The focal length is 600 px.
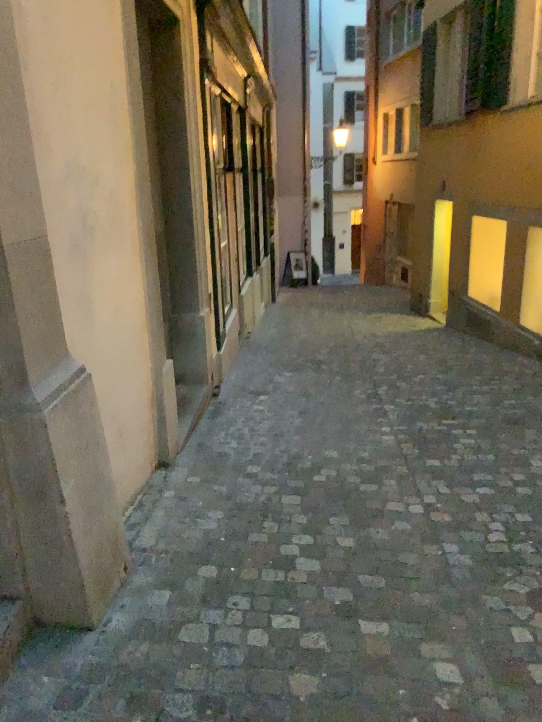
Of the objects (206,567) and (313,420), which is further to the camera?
(313,420)

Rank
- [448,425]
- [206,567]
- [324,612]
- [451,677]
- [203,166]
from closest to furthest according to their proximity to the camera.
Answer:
1. [451,677]
2. [324,612]
3. [206,567]
4. [448,425]
5. [203,166]

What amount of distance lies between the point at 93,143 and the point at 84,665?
191 cm

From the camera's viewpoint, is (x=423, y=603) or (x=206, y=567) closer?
(x=423, y=603)

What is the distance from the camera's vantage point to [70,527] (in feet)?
6.17

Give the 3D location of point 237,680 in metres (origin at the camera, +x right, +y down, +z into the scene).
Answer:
(-0.10, 0.96, 1.76)

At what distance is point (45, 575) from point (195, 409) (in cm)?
246

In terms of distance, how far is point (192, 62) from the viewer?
4434 millimetres

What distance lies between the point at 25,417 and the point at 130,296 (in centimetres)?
127

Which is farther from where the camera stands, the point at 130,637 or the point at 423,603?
the point at 423,603

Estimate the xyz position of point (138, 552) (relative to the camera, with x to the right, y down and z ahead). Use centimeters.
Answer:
(-54, 82, 245)

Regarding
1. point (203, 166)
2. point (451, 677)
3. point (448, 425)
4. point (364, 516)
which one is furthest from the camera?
point (203, 166)

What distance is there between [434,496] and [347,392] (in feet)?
6.44

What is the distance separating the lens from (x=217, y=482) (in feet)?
10.5

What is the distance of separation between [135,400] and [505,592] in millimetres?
1873

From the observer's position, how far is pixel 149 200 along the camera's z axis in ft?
10.6

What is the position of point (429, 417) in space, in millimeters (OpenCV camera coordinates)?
(1161, 469, 4340)

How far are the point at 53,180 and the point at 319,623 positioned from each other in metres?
1.79

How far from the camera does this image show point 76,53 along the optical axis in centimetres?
224

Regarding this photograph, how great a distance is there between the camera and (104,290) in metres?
2.57

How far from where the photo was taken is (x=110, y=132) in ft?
8.54

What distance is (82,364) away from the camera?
2.30 m

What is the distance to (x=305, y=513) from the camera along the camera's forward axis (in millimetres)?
2861
